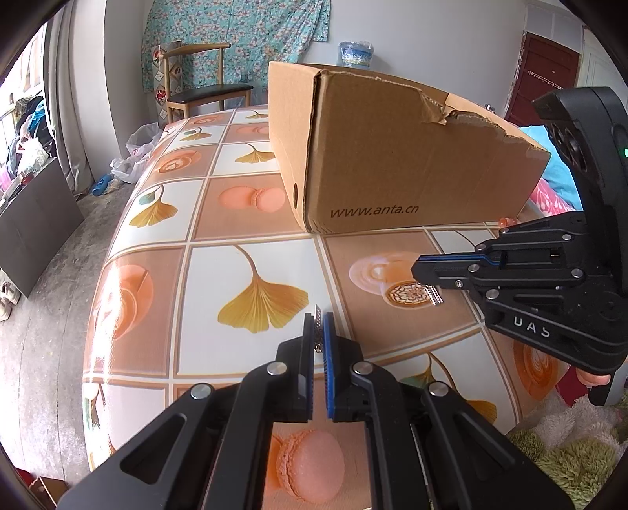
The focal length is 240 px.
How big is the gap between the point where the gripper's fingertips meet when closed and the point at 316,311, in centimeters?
0.9

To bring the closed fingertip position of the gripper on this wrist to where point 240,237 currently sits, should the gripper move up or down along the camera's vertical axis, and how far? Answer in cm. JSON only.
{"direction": "up", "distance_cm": 5.3}

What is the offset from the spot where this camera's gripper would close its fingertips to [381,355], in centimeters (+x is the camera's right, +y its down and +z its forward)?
(3.6, 1.3, -1.3)

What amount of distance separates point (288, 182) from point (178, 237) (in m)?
0.098

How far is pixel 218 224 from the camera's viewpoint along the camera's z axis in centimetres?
17.0

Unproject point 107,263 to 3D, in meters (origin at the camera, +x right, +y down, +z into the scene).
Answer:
(-0.164, -0.001, 0.139)

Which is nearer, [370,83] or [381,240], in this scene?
[370,83]

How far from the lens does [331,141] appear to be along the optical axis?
115 millimetres

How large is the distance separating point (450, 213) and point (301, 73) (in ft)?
0.526

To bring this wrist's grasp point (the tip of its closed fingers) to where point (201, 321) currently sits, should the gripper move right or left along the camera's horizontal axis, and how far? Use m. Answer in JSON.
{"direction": "left", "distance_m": 0.061}

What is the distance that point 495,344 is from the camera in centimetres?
12.3

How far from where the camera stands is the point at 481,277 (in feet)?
0.333

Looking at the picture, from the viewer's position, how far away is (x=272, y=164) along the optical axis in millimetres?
239

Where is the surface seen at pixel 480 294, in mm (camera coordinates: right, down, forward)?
(84, 15, 101)

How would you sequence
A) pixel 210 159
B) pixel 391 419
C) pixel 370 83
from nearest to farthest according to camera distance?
pixel 391 419
pixel 370 83
pixel 210 159

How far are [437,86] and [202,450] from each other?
2481 mm

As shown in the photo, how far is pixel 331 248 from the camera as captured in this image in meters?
0.165

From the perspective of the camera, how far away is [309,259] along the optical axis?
15.7 centimetres

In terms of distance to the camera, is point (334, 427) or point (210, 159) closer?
point (334, 427)

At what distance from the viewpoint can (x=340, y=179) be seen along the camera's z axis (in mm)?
136

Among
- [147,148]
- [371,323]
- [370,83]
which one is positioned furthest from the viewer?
[147,148]

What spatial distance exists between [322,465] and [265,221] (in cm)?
16.0

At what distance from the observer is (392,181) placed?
0.474 feet

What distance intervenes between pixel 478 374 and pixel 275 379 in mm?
122

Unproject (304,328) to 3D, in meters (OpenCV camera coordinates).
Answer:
(-0.004, 0.030, 0.108)

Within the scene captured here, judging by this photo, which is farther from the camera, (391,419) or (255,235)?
(255,235)

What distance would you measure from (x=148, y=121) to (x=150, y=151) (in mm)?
494
